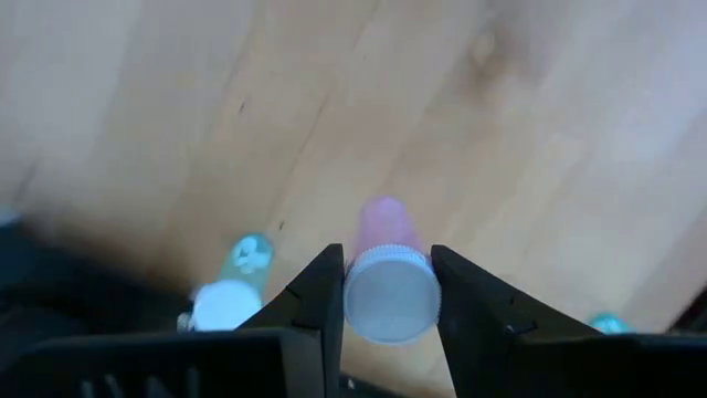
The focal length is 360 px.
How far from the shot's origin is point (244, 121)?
181 millimetres

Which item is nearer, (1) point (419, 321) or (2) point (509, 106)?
(1) point (419, 321)

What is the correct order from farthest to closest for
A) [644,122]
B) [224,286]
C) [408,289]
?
[644,122], [224,286], [408,289]

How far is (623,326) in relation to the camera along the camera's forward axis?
245 millimetres

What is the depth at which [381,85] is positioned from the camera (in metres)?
0.182

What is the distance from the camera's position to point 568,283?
232 millimetres

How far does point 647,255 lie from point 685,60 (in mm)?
120

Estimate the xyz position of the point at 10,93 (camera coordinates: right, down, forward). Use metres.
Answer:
(-0.164, -0.052, 0.168)

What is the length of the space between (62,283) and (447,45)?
224 mm

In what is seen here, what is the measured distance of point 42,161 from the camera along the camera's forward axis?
178 millimetres

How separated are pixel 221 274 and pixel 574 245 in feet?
0.708

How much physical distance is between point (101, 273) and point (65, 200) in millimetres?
46

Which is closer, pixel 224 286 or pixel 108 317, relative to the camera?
pixel 224 286

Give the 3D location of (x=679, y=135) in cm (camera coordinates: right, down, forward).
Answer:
(18.9, -3.9, 20.7)

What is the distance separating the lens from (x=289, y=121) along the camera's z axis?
7.22 inches

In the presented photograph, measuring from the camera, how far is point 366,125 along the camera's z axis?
18.8cm

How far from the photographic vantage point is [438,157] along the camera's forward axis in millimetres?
197
